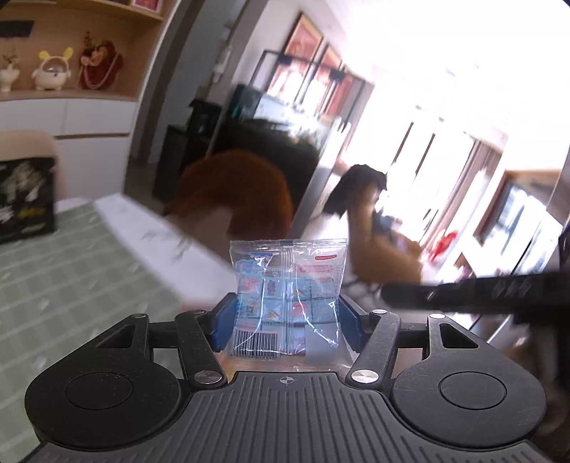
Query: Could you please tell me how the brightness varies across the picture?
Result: The right side near the windows is very bright and washed out, while the gripper at the bottom is dark.
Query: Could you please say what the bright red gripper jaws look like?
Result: The jaws are black, not red.
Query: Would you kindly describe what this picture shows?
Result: A black two-jawed gripper holds a clear plastic-wrapped packet in a bright, tilted view of a room with tables, chairs and shelves.
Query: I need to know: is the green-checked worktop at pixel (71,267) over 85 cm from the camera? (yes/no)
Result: No.
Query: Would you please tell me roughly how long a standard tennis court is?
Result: A standard tennis court is about 23.77 metres long.
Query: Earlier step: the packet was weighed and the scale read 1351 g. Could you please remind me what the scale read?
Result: 1351 g.
